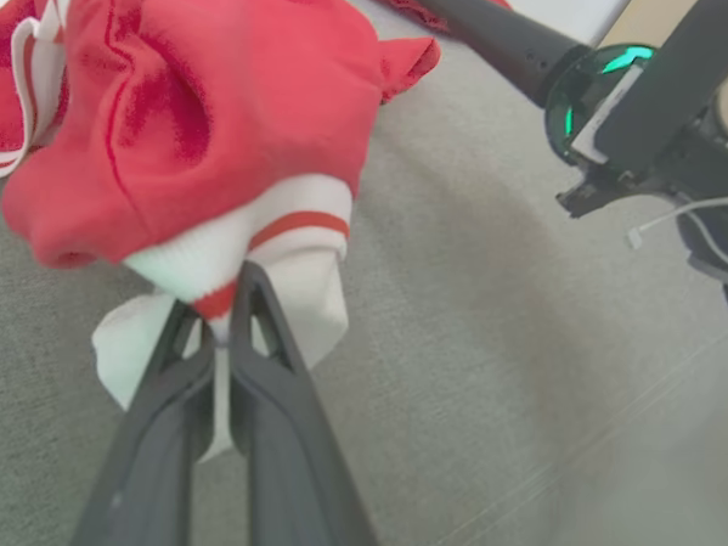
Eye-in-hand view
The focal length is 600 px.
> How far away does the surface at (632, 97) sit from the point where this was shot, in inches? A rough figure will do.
Close to 9 in.
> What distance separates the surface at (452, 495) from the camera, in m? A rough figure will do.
It's roughly 0.24 m from the lens.
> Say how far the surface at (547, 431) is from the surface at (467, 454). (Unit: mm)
Best guess: 50 mm.
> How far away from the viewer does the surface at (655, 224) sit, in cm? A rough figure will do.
The surface at (655, 224) sits about 46 cm away.
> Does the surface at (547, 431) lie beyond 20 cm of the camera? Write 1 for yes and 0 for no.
1
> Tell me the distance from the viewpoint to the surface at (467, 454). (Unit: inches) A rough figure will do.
The camera is 10 in from the surface at (467, 454).
